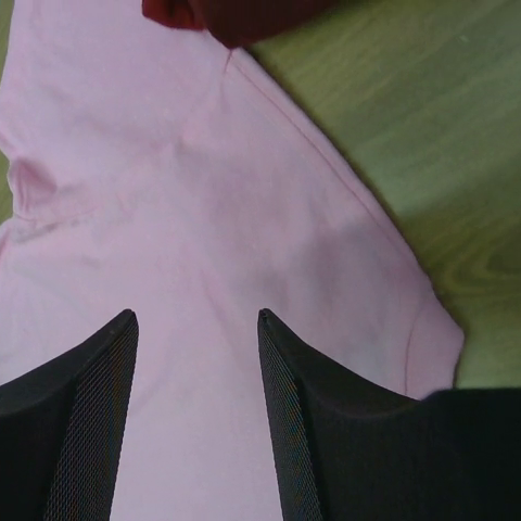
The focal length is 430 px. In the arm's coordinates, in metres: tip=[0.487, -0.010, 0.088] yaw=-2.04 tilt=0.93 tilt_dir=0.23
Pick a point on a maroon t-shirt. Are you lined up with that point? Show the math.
Maroon t-shirt: at (241, 16)
Spot straight below the gripper: (298, 278)
Gap right in the picture ~ -0.010 m
Gap up in the picture ~ 0.108 m
Picture right, in the arm's axes = (cos(yaw), sin(yaw)) = (cos(-2.04), sin(-2.04)) = (-0.452, -0.892)
Picture up, in the arm's axes = (-sin(yaw), cos(yaw)) = (0.892, -0.452)
Move = gap right * picture right + gap up * picture up = -0.010 * (-0.452, -0.892) + 0.108 * (0.892, -0.452) = (0.101, -0.040) m
Target = tip + move = (0.487, -0.010) + (0.101, -0.040) = (0.588, -0.050) m
Length of the move = sqrt(0.101**2 + (-0.040)**2) = 0.109 m
Lined up (within 0.02 m)? 0.109 >= 0.02, so no
